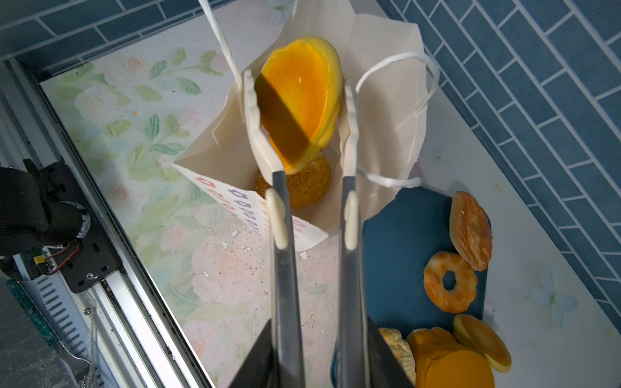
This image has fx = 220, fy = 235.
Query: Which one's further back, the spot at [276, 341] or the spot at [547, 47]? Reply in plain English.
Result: Farther: the spot at [547, 47]
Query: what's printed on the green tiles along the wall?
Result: The tiles are blue, not green, and they look plain.
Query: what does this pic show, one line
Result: A gripper holds a yellow-orange bread-like item above an open white paper bag, with other baked-looking items nearby.
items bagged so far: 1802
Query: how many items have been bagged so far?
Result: 1802 items have been bagged so far.
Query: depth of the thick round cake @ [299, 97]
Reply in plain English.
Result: 13.2 centimeters from the camera.
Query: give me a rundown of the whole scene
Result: A two-fingered gripper is holding a yellow-orange bread-like item over an open white paper bag that already has a brown one inside. The bag sits on a floral-patterned surface, with more bread-like items on and around a dark blue tray to the right. There's blue brick-style tiling behind, and a metal rail with black hardware on the left.
